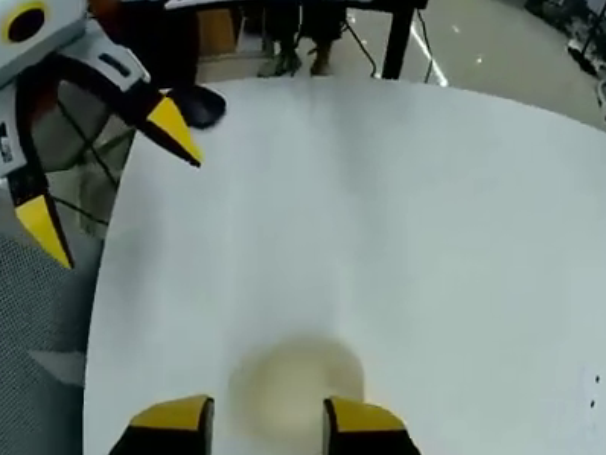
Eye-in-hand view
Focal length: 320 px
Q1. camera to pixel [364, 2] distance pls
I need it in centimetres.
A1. 31.1cm

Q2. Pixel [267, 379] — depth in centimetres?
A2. 25.6cm

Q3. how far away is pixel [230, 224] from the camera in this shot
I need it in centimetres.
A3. 32.6cm

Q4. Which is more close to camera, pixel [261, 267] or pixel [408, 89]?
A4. Pixel [261, 267]

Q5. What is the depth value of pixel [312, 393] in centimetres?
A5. 25.1cm

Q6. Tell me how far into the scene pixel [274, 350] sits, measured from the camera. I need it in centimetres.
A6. 26.8cm

